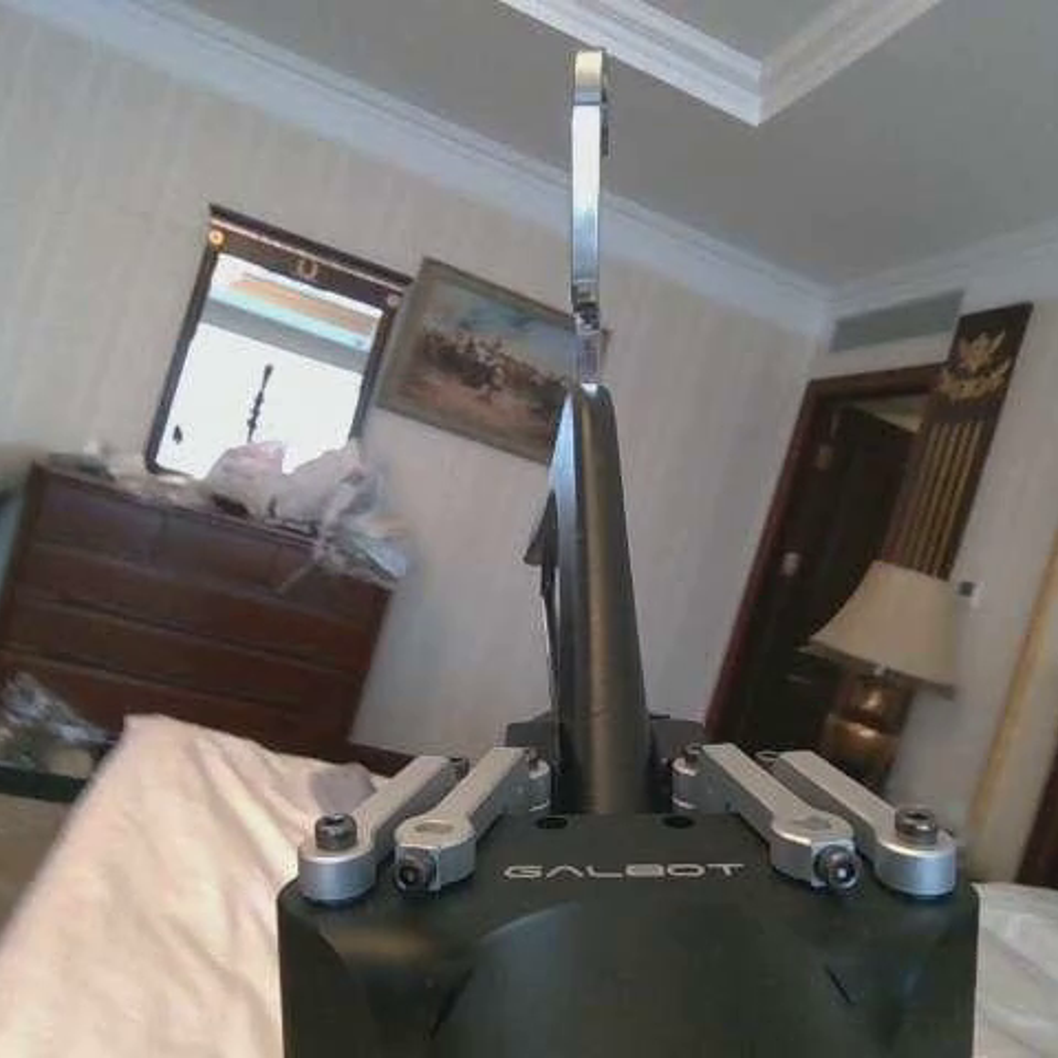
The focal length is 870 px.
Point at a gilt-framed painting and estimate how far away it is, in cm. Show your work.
Pixel: (481, 364)
Opposite edges: (458, 434), (509, 290)
Span in the image = sqrt((509 - 458)**2 + (434 - 290)**2) = 153 px
True span ~ 60.7 cm
Depth = focal length * true span / span in the image = 870 * 60.7 / 153 = 345.2 cm
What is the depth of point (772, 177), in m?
2.976
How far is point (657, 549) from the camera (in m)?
3.756
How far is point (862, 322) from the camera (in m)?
3.594
